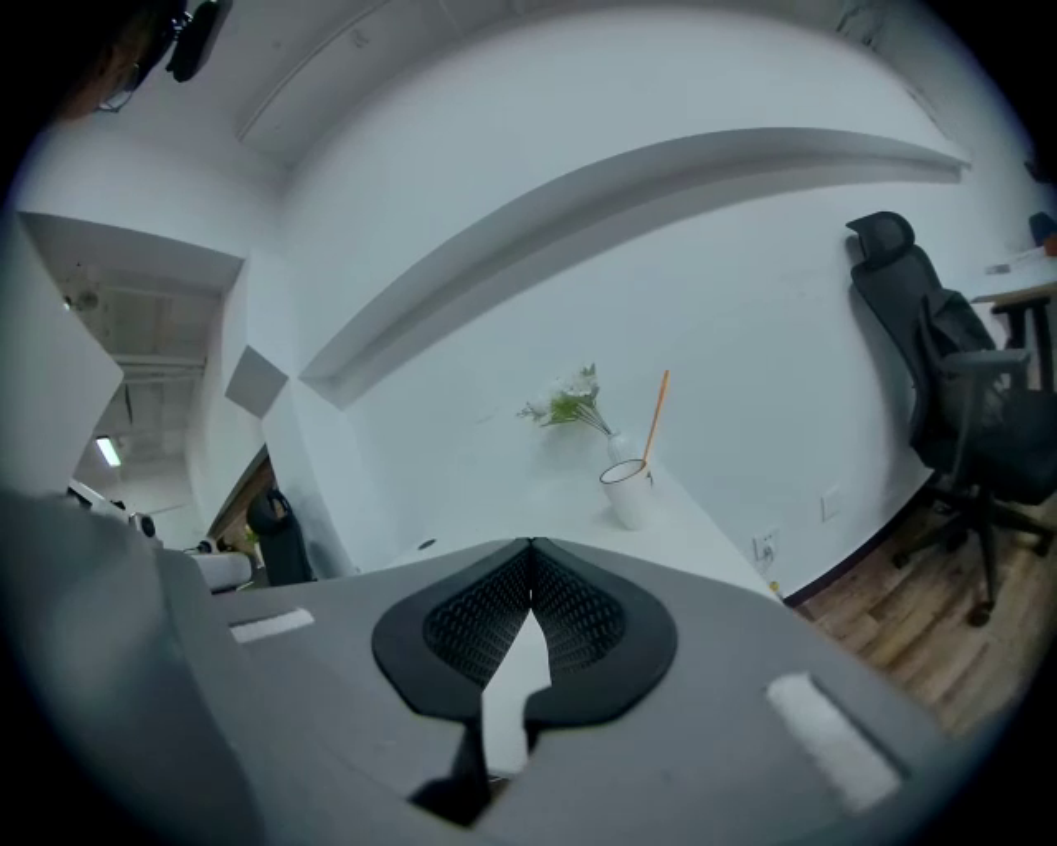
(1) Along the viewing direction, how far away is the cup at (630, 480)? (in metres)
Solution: ~0.340 metres
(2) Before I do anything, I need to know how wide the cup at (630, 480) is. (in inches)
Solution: ~2.7 inches
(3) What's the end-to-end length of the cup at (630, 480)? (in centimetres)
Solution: ~10.4 centimetres
